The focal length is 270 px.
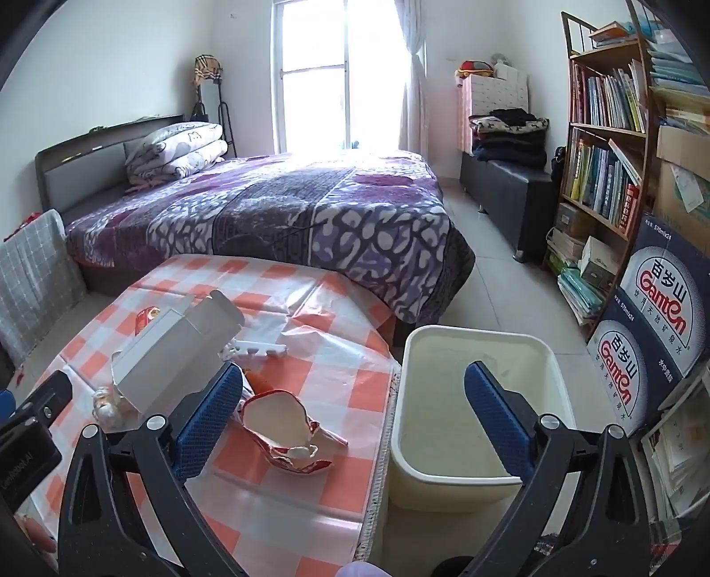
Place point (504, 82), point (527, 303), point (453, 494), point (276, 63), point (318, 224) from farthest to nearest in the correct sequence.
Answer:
point (276, 63)
point (504, 82)
point (527, 303)
point (318, 224)
point (453, 494)

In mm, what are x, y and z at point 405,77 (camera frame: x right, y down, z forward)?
(432, -1834, 1803)

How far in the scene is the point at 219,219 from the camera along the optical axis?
1.940ft

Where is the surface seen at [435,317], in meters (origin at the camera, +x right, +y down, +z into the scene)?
(0.179, 0.061, 0.590)

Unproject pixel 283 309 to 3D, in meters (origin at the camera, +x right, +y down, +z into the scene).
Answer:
(-0.109, 0.029, 0.405)

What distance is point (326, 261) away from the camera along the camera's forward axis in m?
0.553

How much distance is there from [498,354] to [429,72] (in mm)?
2452

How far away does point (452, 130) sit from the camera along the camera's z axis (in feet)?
6.618

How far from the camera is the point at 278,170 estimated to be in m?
1.052

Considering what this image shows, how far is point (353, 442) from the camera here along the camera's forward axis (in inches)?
9.40

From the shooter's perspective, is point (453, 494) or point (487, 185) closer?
point (453, 494)

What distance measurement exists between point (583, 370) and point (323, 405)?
2.493 ft

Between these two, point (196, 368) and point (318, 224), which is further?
point (318, 224)

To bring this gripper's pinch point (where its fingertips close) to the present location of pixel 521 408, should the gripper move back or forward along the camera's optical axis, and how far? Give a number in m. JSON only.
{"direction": "back", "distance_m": 0.059}

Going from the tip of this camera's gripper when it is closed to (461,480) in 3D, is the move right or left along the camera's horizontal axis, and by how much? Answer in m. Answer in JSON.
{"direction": "right", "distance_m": 0.096}

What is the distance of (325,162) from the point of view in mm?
1164

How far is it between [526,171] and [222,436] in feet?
5.004

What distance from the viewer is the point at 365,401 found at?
0.917ft

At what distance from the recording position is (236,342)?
336mm

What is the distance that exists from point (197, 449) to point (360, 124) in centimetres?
272.5

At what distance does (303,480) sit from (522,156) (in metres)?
1.839

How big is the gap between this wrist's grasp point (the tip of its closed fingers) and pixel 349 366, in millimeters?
202

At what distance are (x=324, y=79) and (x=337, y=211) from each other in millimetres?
2368

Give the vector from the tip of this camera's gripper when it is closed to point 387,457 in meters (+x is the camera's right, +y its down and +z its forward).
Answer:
(0.030, 0.125, 0.098)

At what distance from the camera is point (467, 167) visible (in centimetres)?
192.0

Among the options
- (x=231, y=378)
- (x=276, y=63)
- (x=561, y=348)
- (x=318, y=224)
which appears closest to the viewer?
(x=231, y=378)
